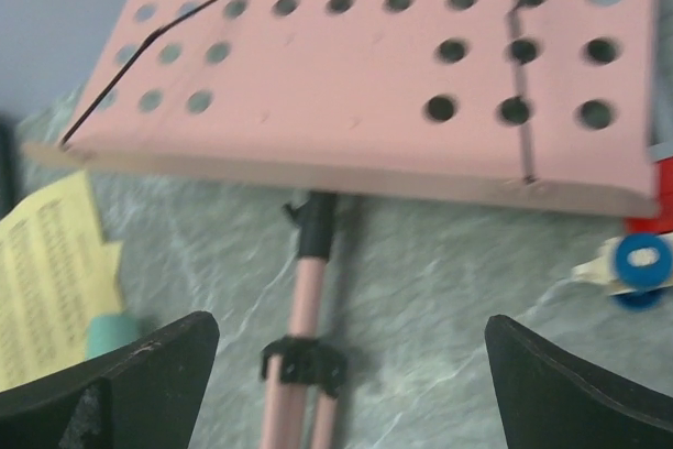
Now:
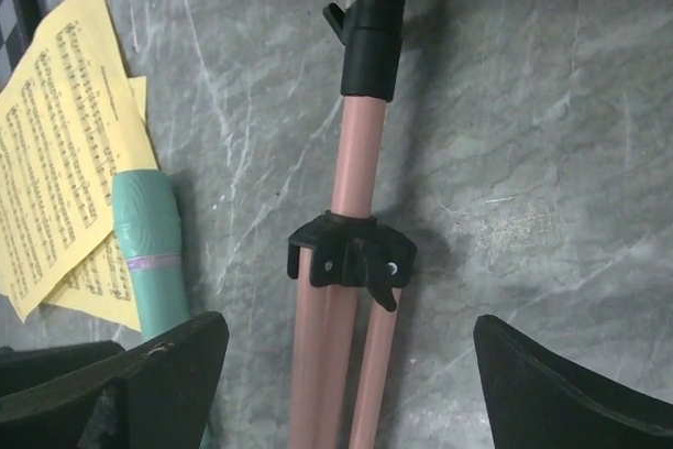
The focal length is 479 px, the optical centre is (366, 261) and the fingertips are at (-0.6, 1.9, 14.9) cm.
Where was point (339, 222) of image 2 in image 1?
[295, 341]
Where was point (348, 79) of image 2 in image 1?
[303, 248]
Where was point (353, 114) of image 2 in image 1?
[305, 268]
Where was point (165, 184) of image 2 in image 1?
[134, 326]
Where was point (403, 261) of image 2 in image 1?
[341, 366]
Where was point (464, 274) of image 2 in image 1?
[381, 376]
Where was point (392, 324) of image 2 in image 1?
[333, 414]
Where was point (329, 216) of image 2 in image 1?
[288, 337]
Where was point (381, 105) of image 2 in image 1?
[324, 263]
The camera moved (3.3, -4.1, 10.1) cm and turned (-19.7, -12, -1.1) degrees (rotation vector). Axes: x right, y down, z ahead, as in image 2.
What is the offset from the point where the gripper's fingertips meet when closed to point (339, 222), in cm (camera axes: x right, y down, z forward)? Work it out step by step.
In image 1: (295, 341)
Lens distortion: small
With the camera's turn undone = (295, 341) rotated by (19.7, 12, 1.1) degrees = (397, 174)
Disparity in x = 397 − 339 = 58 px
Pixels from centre = 397 − 366 = 31 px
Depth = (focal length × move right − pixels from centre × move ahead) ÷ disparity = (479 × 3.3 − 31 × 10.1) ÷ 58 = (1580.7 − 313.1) ÷ 58 = 1267.6 ÷ 58 = 21.9 cm
Right of the camera = (x − centre x) × depth ÷ focal length = (339 − 366) × 21.9 ÷ 479 = -1.2 cm
Down from the camera = (y − centre y) × depth ÷ focal length = (222 − 261) × 21.9 ÷ 479 = -1.8 cm
Offset = (right, down, depth) − fingertips = (-1.2, -1.8, 21.9) − (-0.6, 1.9, 14.9) = (-0.6, -3.7, 7.0) cm
Is that point where the fingertips would close? no
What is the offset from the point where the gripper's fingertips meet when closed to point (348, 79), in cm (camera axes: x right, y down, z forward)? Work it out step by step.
In image 1: (303, 248)
Lens distortion: small
With the camera's turn undone = (303, 248) rotated by (19.7, 12, 1.1) degrees = (406, 74)
Disparity in x = 406 − 348 = 58 px
Pixels from centre = 406 − 366 = 40 px
Depth = (focal length × move right − pixels from centre × move ahead) ÷ disparity = (479 × 3.3 − 40 × 10.1) ÷ 58 = (1580.7 − 404) ÷ 58 = 1176.7 ÷ 58 = 20.3 cm
Right of the camera = (x − centre x) × depth ÷ focal length = (348 − 366) × 20.3 ÷ 479 = -0.8 cm
Down from the camera = (y − centre y) × depth ÷ focal length = (79 − 261) × 20.3 ÷ 479 = -7.7 cm
Offset = (right, down, depth) − fingertips = (-0.8, -7.7, 20.3) − (-0.6, 1.9, 14.9) = (-0.2, -9.6, 5.4) cm
Is that point where the fingertips would close? no
